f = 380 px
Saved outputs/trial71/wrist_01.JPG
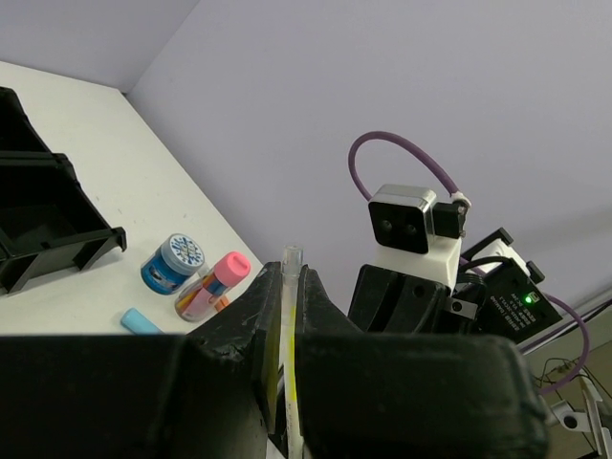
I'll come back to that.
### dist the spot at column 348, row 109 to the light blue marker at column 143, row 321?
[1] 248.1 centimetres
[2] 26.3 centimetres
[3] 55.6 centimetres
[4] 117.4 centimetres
3

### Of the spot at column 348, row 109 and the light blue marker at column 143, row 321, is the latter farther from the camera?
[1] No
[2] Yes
1

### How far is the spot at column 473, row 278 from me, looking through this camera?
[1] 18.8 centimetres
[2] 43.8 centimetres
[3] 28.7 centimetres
3

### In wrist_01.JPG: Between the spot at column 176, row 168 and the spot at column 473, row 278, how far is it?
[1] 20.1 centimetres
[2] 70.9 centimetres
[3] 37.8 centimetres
2

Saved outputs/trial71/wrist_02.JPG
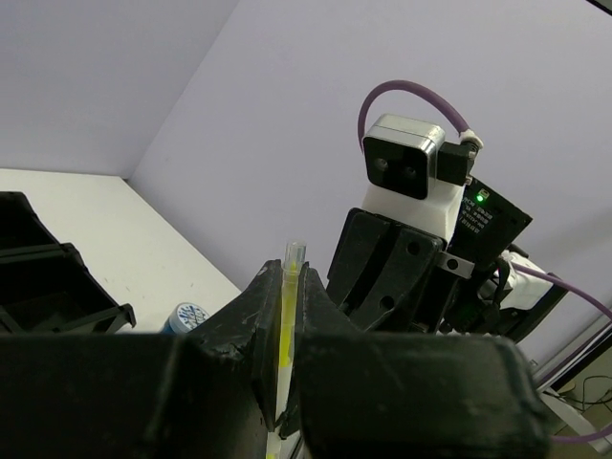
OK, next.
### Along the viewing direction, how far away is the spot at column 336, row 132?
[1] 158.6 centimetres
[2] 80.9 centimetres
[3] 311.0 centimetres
2

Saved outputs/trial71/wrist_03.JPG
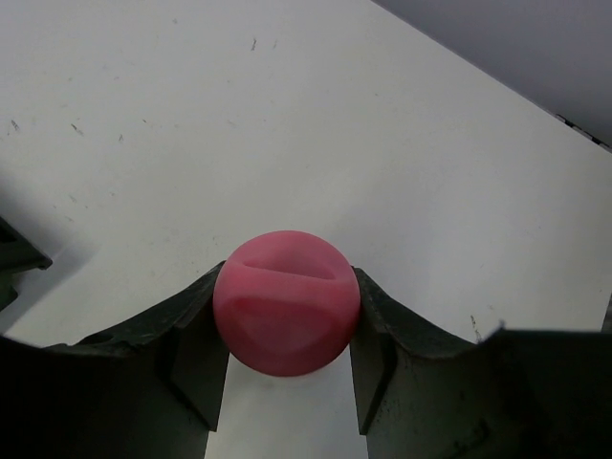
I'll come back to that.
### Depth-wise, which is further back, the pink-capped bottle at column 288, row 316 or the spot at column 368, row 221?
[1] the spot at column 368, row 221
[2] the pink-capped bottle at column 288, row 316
1

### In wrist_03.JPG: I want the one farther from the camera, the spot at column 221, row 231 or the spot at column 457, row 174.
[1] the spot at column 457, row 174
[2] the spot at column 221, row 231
1

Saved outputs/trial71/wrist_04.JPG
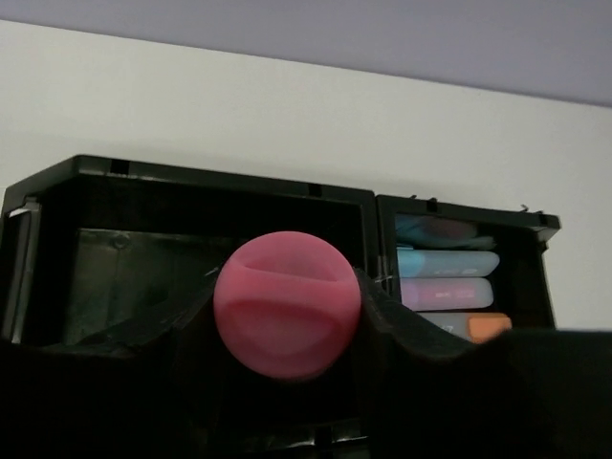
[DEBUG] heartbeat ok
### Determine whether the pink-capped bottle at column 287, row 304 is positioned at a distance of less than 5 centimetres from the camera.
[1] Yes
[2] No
2

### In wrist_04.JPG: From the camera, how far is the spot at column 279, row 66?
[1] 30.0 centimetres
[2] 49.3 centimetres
1

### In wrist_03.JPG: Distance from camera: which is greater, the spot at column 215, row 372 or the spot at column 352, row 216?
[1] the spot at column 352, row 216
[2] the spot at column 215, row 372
1

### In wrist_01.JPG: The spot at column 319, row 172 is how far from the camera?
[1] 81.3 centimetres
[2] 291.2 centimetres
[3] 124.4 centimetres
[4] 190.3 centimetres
1

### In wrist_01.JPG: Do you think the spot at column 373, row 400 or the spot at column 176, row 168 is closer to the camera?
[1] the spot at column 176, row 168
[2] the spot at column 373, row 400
2

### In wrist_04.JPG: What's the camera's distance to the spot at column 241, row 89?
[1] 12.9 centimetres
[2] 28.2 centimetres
2

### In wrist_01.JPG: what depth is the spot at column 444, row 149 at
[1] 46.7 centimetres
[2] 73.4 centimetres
2

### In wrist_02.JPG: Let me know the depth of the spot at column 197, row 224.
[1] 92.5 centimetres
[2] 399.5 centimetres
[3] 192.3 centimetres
1

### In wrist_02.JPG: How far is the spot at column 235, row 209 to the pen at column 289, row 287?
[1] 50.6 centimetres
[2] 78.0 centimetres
2

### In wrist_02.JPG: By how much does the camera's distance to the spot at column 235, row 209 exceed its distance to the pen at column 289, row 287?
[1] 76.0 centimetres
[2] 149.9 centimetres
1

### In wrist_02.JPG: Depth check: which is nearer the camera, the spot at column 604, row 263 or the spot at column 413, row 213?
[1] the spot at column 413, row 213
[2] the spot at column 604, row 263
1

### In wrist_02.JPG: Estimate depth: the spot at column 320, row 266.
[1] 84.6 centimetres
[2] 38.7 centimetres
1

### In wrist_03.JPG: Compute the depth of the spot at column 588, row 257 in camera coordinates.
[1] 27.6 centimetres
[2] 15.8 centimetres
1

